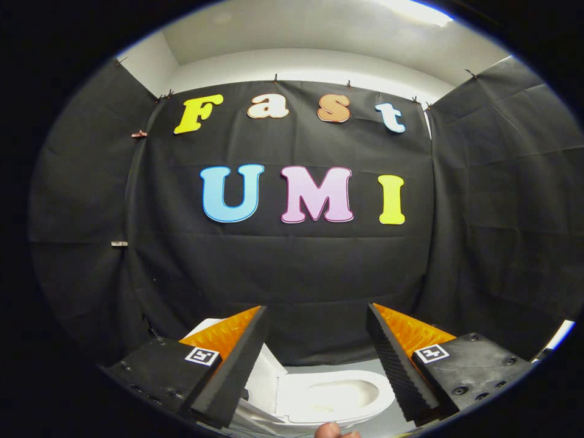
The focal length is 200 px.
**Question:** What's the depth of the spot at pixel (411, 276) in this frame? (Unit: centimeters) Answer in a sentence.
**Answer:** The distance from the camera to the spot at pixel (411, 276) is 93.8 cm.

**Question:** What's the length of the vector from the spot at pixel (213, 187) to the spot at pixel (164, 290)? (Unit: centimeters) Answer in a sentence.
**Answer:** The segment joining the spot at pixel (213, 187) and the spot at pixel (164, 290) has a length of 71.4 cm.

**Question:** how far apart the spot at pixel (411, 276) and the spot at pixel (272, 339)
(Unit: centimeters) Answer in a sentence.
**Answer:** The distance separating the spot at pixel (411, 276) and the spot at pixel (272, 339) is roughly 87.6 cm.

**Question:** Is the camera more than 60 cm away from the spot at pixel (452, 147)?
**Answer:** yep

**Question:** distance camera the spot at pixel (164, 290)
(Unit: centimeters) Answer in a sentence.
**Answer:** From where the picture was taken, the spot at pixel (164, 290) is about 89.0 cm away.

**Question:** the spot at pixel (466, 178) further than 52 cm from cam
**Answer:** yep

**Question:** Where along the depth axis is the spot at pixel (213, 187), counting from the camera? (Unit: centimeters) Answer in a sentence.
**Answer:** The distance between the lens and the spot at pixel (213, 187) is 92.0 cm.

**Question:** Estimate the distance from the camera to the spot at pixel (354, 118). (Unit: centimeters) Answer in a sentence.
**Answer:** The camera's distance to the spot at pixel (354, 118) comes out to 100.6 cm.

